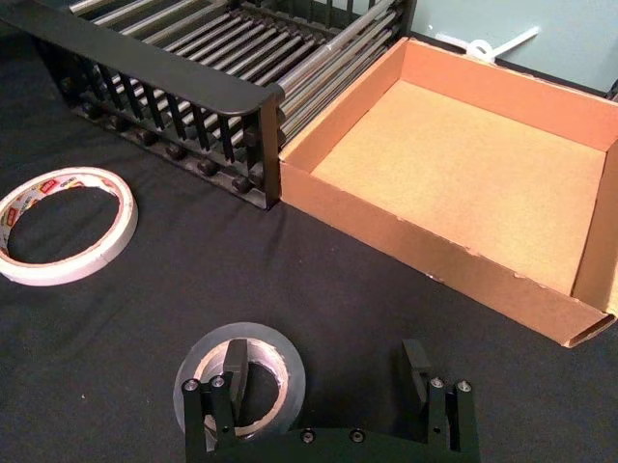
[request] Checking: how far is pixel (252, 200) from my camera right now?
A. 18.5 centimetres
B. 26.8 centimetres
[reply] B.
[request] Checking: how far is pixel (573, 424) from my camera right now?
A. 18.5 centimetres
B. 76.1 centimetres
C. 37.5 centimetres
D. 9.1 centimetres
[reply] A.
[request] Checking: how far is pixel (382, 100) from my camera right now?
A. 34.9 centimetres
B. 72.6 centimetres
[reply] A.
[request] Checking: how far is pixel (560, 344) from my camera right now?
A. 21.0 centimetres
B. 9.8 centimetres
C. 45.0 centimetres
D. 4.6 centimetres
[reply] A.
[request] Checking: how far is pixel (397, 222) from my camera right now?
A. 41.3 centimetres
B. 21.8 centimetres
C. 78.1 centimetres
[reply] B.
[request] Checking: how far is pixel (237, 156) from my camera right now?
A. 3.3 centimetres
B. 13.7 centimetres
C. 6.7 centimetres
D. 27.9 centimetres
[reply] D.
